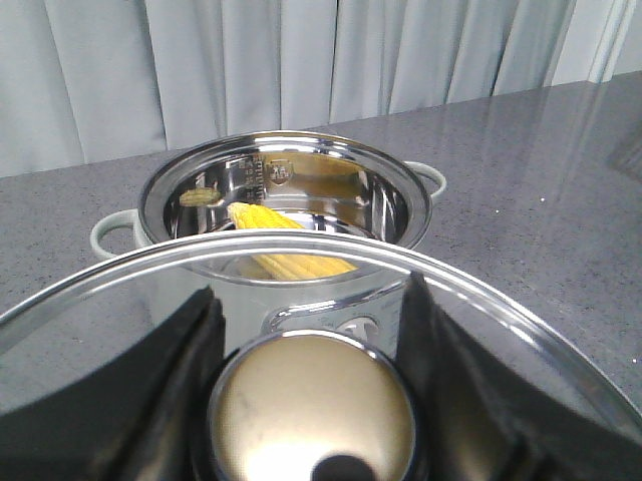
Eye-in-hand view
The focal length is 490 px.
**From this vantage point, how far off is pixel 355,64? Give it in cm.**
84cm or so.

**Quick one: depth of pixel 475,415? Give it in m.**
Roughly 0.08m from the viewpoint.

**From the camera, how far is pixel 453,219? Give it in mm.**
627mm, roughly.

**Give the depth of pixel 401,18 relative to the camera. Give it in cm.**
Roughly 83cm.

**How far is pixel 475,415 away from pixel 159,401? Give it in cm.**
Straight line: 5cm.

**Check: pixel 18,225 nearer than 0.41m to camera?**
nope

